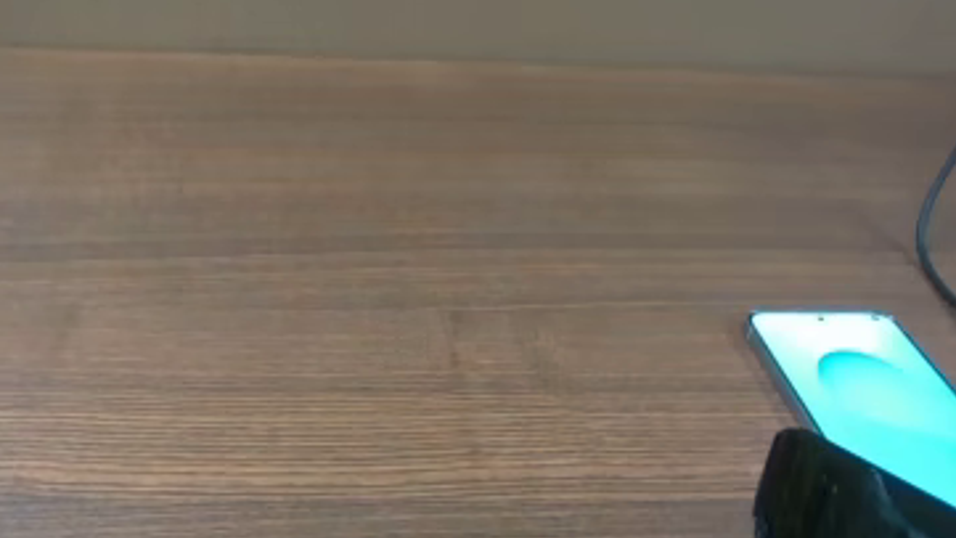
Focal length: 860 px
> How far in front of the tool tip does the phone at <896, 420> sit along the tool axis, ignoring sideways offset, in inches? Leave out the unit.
7
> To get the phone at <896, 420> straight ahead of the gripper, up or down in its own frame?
down
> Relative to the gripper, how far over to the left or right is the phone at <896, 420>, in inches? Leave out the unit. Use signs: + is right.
8
